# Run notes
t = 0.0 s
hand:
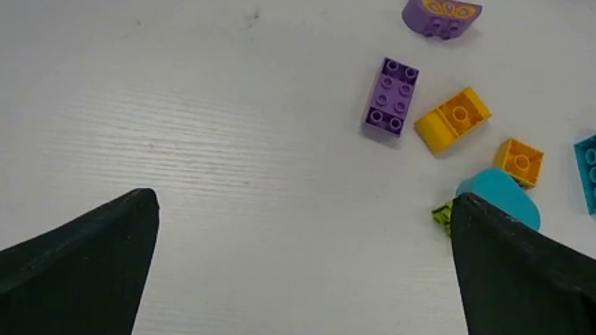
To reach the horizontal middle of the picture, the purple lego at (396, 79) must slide left.
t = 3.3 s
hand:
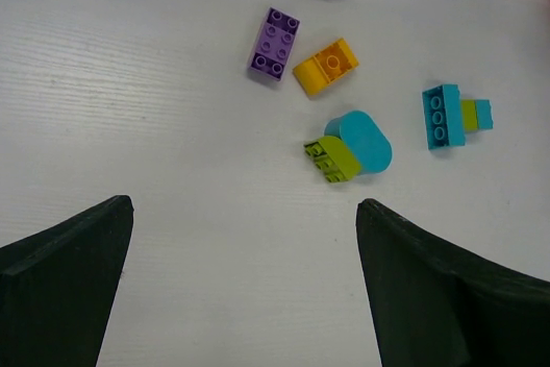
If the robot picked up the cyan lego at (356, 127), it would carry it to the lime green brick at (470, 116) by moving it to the right in the frame.
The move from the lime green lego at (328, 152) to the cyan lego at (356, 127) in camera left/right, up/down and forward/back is 2.8 cm to the right, 2.3 cm up and 1.2 cm forward.
